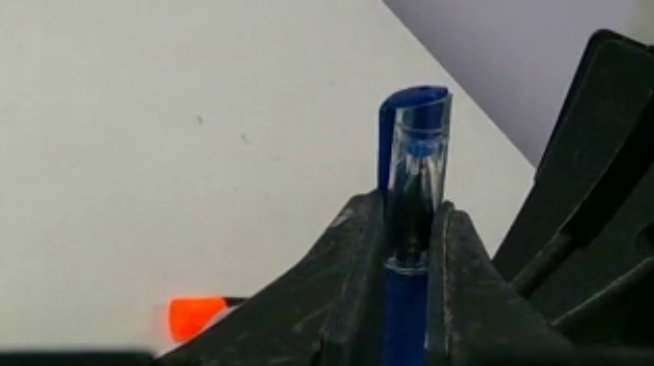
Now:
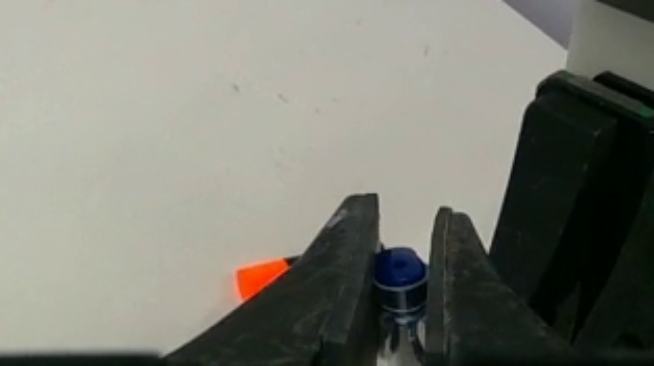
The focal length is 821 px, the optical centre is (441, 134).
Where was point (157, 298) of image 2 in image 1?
[82, 314]
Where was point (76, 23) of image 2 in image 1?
[49, 20]
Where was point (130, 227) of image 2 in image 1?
[67, 235]
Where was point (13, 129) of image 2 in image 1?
out of view
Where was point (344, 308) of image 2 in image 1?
on the gripper
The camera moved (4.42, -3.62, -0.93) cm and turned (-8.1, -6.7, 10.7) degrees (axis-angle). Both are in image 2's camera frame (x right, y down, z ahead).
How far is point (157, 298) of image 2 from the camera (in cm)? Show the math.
Match in image 1: (82, 314)
Lens distortion: small
Corrected for the turn = (82, 314) rotated by (8.1, 6.7, -10.7) degrees = (224, 241)
Shift in x = 224 - 157 = 67 px
Pixels from centre = 224 - 441 = -217 px
Depth = (focal length · move right - pixels from centre · move ahead) / shift = (821 · 4.42 - (-217) · (-0.93)) / 67 = (3628.82 - 201.81) / 67 = 3427.01 / 67 = 51.1 cm
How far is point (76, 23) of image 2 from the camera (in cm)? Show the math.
Match in image 1: (49, 20)
Lens distortion: small
Corrected for the turn = (49, 20) rotated by (8.1, 6.7, -10.7) degrees = (129, -27)
Shift in x = 129 - 76 = 53 px
Pixels from centre = 129 - 441 = -312 px
Depth = (focal length · move right - pixels from centre · move ahead) / shift = (821 · 4.42 - (-312) · (-0.93)) / 53 = (3628.82 - 290.16) / 53 = 3338.66 / 53 = 63.0 cm
